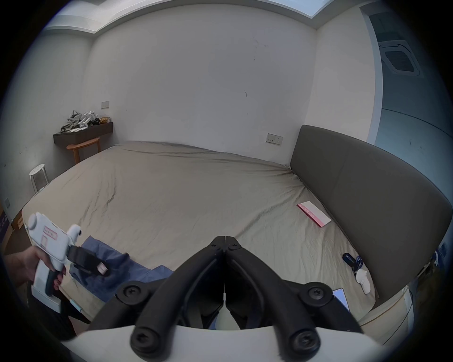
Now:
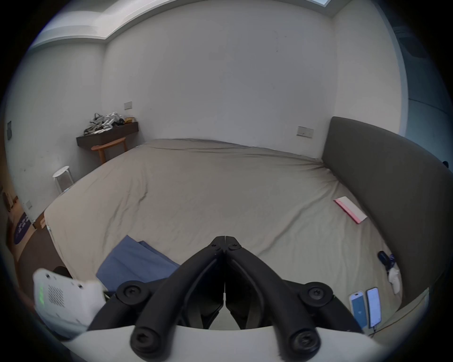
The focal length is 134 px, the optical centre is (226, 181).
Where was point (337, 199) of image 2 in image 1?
[301, 204]
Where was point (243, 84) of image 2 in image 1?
[217, 91]
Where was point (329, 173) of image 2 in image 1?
[296, 178]
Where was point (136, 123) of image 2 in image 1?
[111, 123]
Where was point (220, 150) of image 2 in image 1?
[189, 155]
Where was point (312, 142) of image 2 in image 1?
[280, 149]
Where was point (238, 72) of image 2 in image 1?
[213, 79]
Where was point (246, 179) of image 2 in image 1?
[210, 184]
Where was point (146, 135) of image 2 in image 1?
[120, 136]
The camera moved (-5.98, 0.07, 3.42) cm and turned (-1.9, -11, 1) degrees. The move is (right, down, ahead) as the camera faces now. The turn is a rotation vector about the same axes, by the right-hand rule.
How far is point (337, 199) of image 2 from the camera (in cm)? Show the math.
In image 1: (301, 204)
Lens distortion: too large to triangulate
Depth by eye ≈ 61.5 cm
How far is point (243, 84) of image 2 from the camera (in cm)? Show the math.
In image 1: (217, 91)
Lens distortion: too large to triangulate
Depth by eye ≈ 104.9 cm
